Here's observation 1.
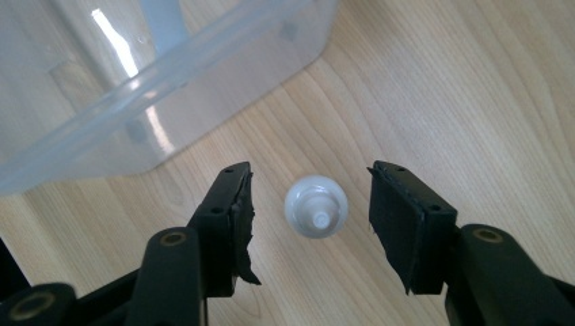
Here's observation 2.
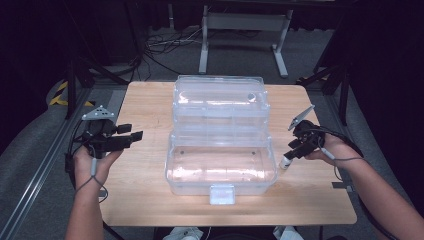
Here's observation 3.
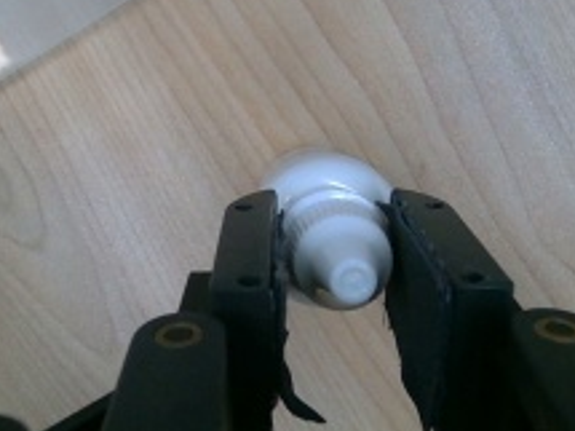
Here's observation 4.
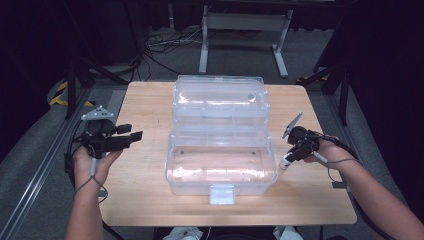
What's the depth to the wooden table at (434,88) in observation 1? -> 18.7 cm
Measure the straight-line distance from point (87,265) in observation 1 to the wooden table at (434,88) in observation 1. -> 25.6 cm
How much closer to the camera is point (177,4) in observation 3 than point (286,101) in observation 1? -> 3.8 cm
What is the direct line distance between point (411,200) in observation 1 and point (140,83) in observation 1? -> 8.4 cm
